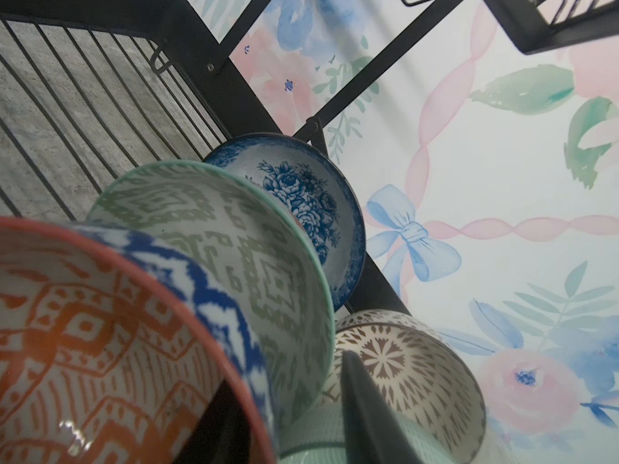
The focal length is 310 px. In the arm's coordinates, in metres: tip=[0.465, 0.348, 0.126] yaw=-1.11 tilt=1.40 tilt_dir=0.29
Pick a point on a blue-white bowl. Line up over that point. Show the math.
Blue-white bowl: pixel (282, 165)
Where the gripper would land: (133, 439)
Offset right in the picture ≈ 0.013 m
Offset up in the picture ≈ 0.136 m
Picture right, in the arm's axes = (cos(yaw), sin(yaw)) = (cos(-1.11), sin(-1.11)) = (0.445, -0.896)
Picture up, in the arm's axes = (-sin(yaw), cos(yaw)) = (0.896, 0.445)
Move = offset right × picture right + offset up × picture up = 0.013 × (0.445, -0.896) + 0.136 × (0.896, 0.445) = (0.128, 0.049) m
Goal = tip + move = (0.465, 0.348) + (0.128, 0.049) = (0.593, 0.397) m
Length of the move = √(0.128² + 0.049²) = 0.137 m
Lined up already (within 0.02 m)? 0.137 ≥ 0.02, so no
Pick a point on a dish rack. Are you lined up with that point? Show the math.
Dish rack: pixel (103, 22)
Where the gripper would land: (133, 439)
Offset right in the picture ≈ -0.129 m
Offset up in the picture ≈ 0.218 m
Picture right, in the arm's axes = (cos(yaw), sin(yaw)) = (cos(-1.11), sin(-1.11)) = (0.445, -0.896)
Picture up, in the arm's axes = (-sin(yaw), cos(yaw)) = (0.896, 0.445)
Move = offset right × picture right + offset up × picture up = -0.129 × (0.445, -0.896) + 0.218 × (0.896, 0.445) = (0.138, 0.213) m
Goal = tip + move = (0.465, 0.348) + (0.138, 0.213) = (0.603, 0.561) m
Length of the move = √(0.138² + 0.213²) = 0.254 m
Lined up (within 0.02 m)? 0.254 ≥ 0.02, so no
